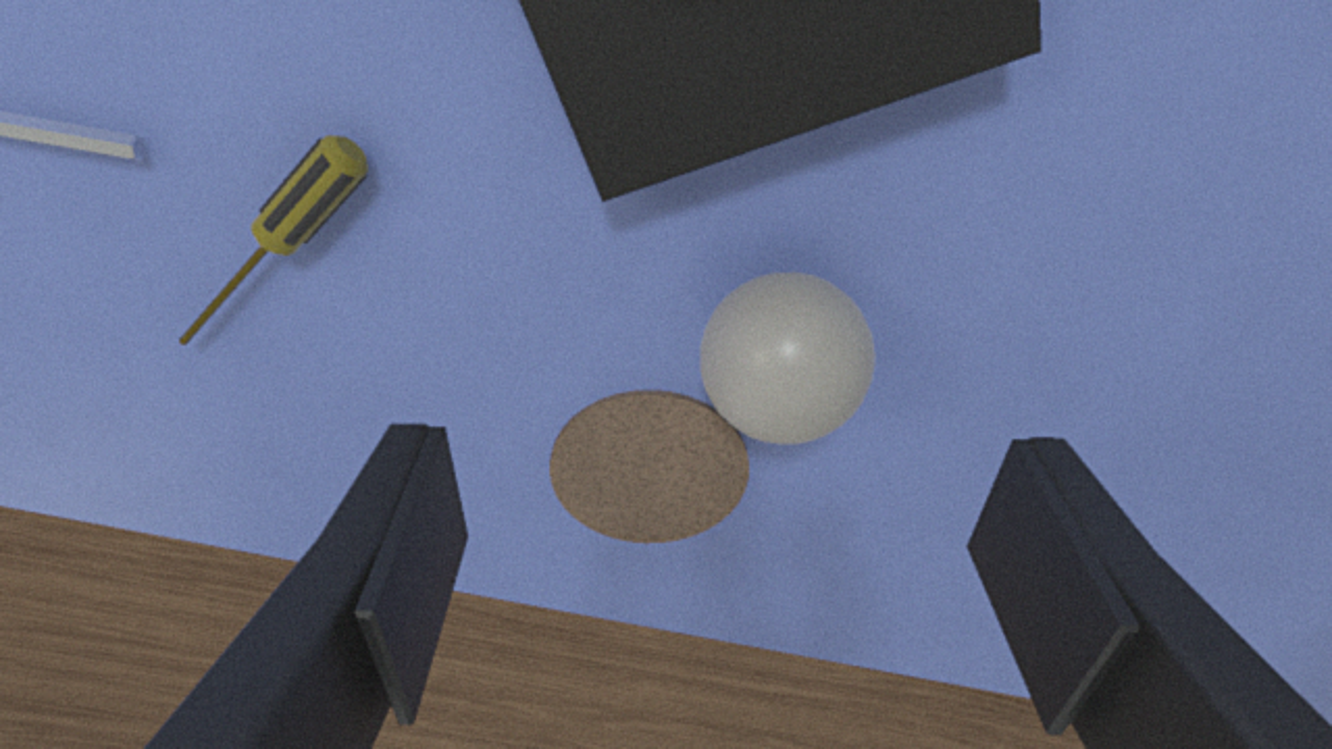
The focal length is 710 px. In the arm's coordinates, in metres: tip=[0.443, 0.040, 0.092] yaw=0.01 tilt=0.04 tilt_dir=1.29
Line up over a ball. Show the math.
Ball: at (787, 358)
Where the gripper would land: (686, 143)
Error right in the image ≈ 0.036 m
Error up in the image ≈ -0.061 m
Image right, in the arm's axes = (cos(yaw), sin(yaw)) = (cos(0.01), sin(0.01)) = (1.000, 0.010)
Image up, in the arm's axes = (-sin(yaw), cos(yaw)) = (-0.010, 1.000)
Move = error right · image right + error up · image up = 0.036 · (1.000, 0.010) + (-0.061) · (-0.010, 1.000) = (0.037, -0.061) m
New position = tip + move = (0.443, 0.040) + (0.037, -0.061) = (0.480, -0.021) m
Length of the move = √(0.037² + (-0.061)²) = 0.071 m
Lined up already (within 0.02 m)? 0.071 ≥ 0.02, so no
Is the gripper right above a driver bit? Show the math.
Driver bit: at (71, 136)
Where the gripper would land: (686, 143)
Error right in the image ≈ -0.216 m
Error up in the image ≈ -0.009 m
Image right, in the arm's axes = (cos(yaw), sin(yaw)) = (cos(0.01), sin(0.01)) = (1.000, 0.010)
Image up, in the arm's axes = (-sin(yaw), cos(yaw)) = (-0.010, 1.000)
Move = error right · image right + error up · image up = -0.216 · (1.000, 0.010) + (-0.009) · (-0.010, 1.000) = (-0.216, -0.011) m
New position = tip + move = (0.443, 0.040) + (-0.216, -0.011) = (0.227, 0.029) m
Length of the move = √((-0.216)² + (-0.011)²) = 0.216 m
Lined up (within 0.02 m)? 0.216 ≥ 0.02, so no
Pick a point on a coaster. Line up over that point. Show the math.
Coaster: at (648, 467)
Where the gripper would land: (686, 143)
Error right in the image ≈ -0.011 m
Error up in the image ≈ -0.164 m
Image right, in the arm's axes = (cos(yaw), sin(yaw)) = (cos(0.01), sin(0.01)) = (1.000, 0.010)
Image up, in the arm's axes = (-sin(yaw), cos(yaw)) = (-0.010, 1.000)
Move = error right · image right + error up · image up = -0.011 · (1.000, 0.010) + (-0.164) · (-0.010, 1.000) = (-0.009, -0.164) m
New position = tip + move = (0.443, 0.040) + (-0.009, -0.164) = (0.434, -0.124) m
Length of the move = √((-0.009)² + (-0.164)²) = 0.164 m
Lined up already (within 0.02 m)? 0.164 ≥ 0.02, so no
